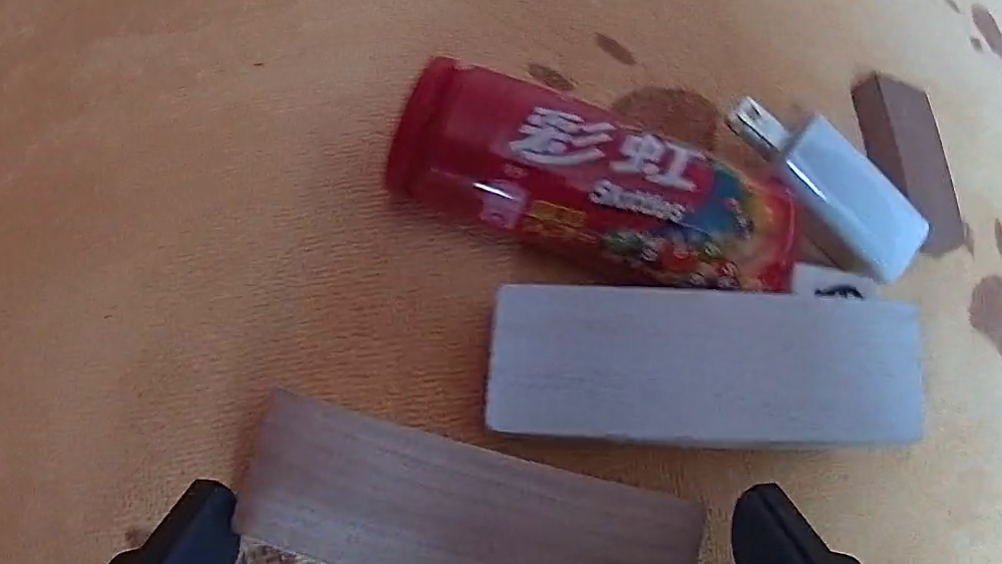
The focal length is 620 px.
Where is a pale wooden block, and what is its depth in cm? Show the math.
Pixel: (712, 369)
Edge pixels: (703, 446), (711, 292)
Apparent size = √((711 - 703)² + (446 - 292)²) = 154 px
True size ≈ 3.0 cm
Depth = focal length · true size / apparent size = 620 · 3.0 / 154 = 12.1 cm
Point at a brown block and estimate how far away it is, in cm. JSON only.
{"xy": [896, 115], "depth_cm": 15.8}
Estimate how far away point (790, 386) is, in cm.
10.7
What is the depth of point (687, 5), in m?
0.175
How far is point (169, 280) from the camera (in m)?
0.129
